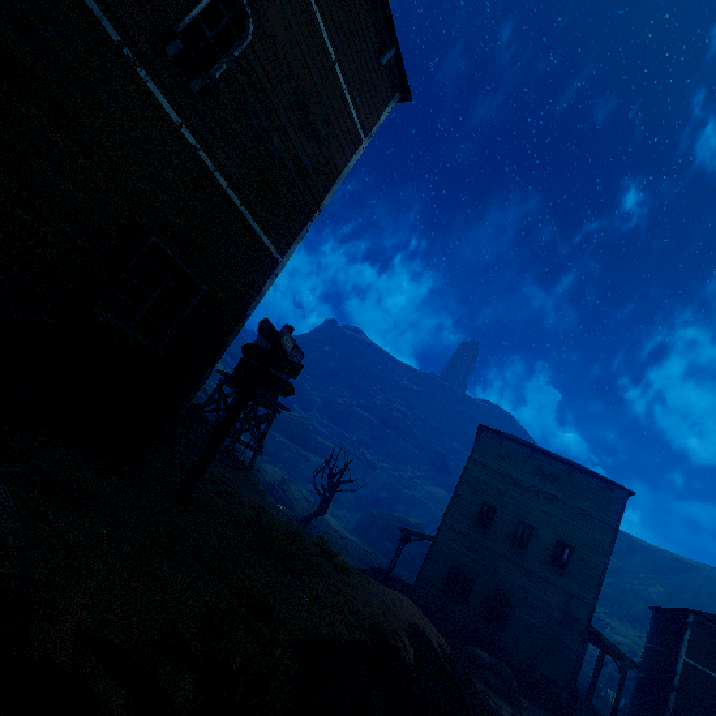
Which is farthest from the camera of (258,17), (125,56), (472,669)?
(472,669)

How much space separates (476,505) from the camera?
2399cm

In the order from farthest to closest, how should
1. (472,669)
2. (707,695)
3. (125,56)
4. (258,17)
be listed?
(707,695) → (472,669) → (258,17) → (125,56)

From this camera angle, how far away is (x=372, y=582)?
379 inches

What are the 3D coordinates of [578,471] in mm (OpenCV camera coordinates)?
(12196, 6279, 23706)

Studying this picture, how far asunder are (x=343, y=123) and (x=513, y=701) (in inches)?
864

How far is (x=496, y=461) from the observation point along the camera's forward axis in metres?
24.7

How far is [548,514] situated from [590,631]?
5565 mm

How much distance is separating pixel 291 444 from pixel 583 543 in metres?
52.7

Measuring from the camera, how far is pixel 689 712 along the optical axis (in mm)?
20017

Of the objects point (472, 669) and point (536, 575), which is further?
point (536, 575)

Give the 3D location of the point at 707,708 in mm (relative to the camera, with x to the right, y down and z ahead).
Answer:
(15852, 15931, 19885)

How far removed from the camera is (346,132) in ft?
32.3

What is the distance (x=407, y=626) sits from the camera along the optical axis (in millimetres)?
7711

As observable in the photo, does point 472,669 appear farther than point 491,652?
No

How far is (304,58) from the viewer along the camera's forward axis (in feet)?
26.9

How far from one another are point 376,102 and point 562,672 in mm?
25224

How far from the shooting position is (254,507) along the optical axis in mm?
10258

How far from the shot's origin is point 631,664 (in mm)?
19981

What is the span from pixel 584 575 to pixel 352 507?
55728 mm

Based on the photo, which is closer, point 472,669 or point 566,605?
point 472,669

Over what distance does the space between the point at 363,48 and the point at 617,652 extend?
26.3 m

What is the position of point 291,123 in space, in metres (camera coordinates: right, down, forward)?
(-1.38, -4.83, 8.41)
